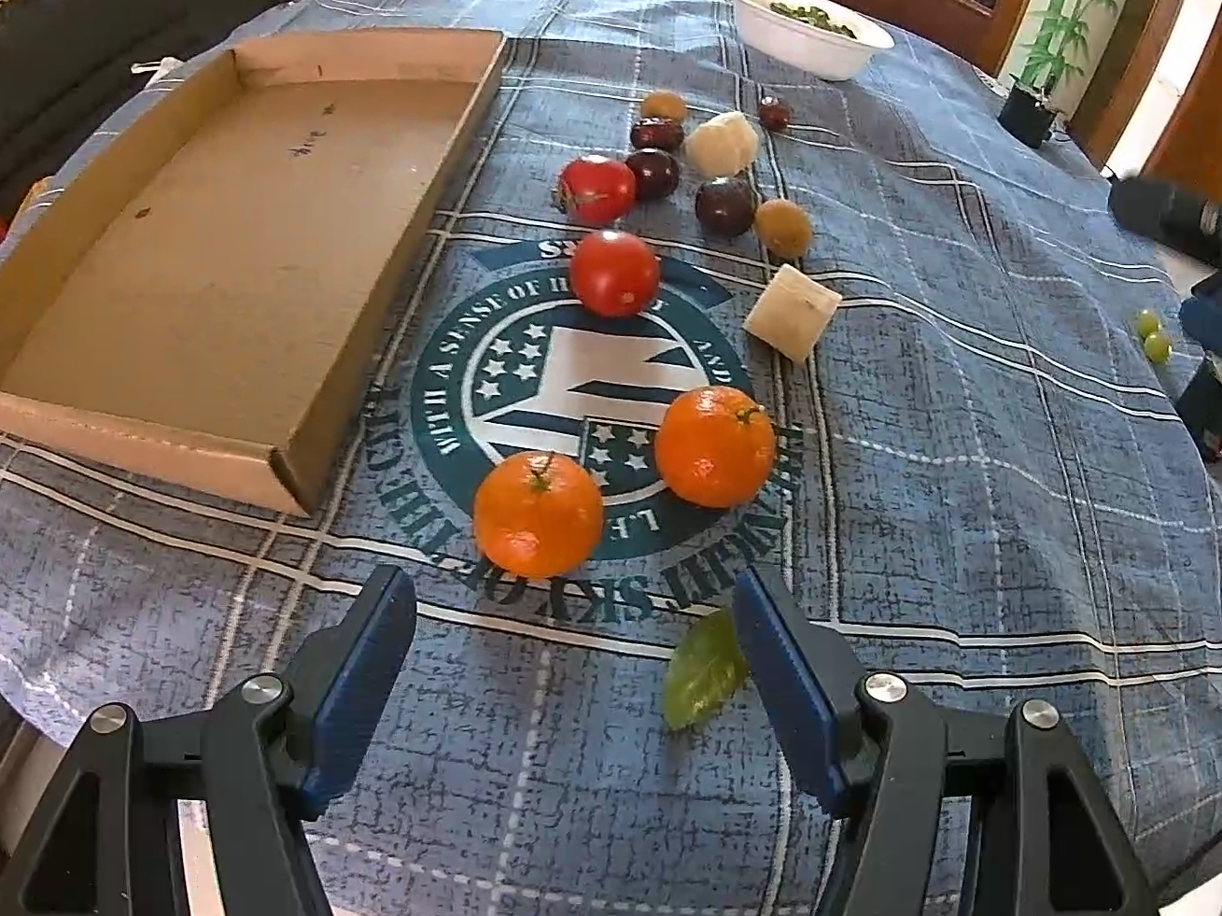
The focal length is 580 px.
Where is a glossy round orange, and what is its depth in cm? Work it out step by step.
Position in the image: (536, 516)
Edges: (473, 515), (603, 515)
Size in the image = 603 - 473 = 130 px
True size ≈ 3.3 cm
Distance from the camera = focal length × true size / size in the image = 580 × 3.3 / 130 = 14.7 cm
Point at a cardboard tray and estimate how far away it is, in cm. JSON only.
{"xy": [183, 322], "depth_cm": 19.3}
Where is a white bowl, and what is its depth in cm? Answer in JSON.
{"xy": [821, 52], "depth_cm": 34.6}
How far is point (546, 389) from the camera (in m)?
0.195
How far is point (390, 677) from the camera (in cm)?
9.6
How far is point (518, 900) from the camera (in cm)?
10.4
